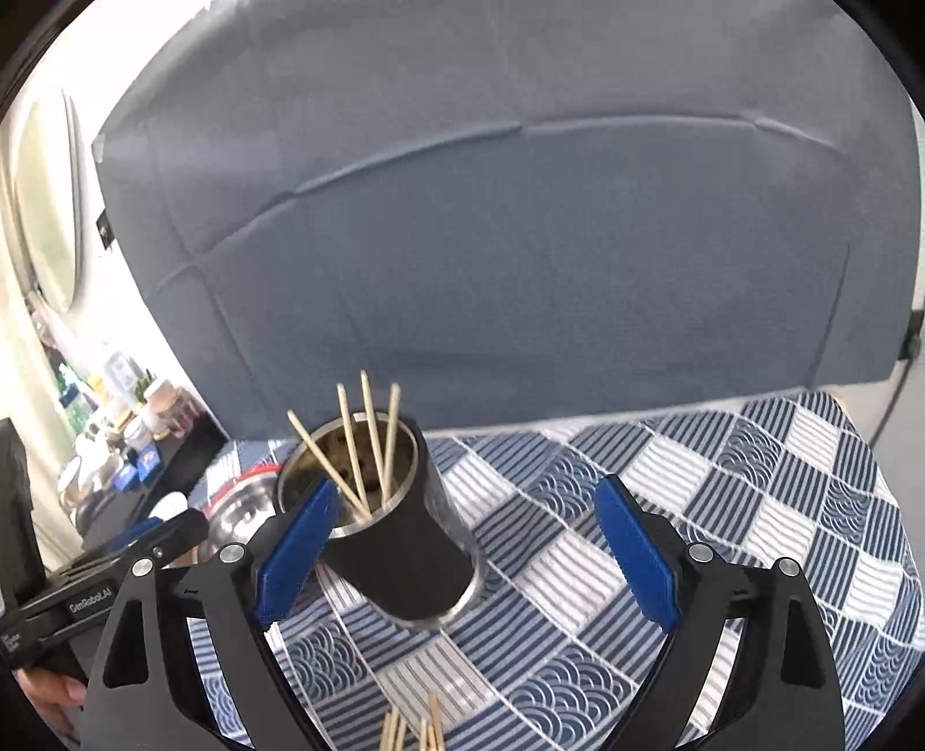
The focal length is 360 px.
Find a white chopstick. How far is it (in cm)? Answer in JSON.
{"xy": [341, 392], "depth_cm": 24.2}
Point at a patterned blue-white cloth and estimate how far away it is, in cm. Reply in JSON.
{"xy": [557, 647], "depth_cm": 21.6}
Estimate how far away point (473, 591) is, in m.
0.270
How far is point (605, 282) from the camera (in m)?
0.289
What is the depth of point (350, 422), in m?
0.243
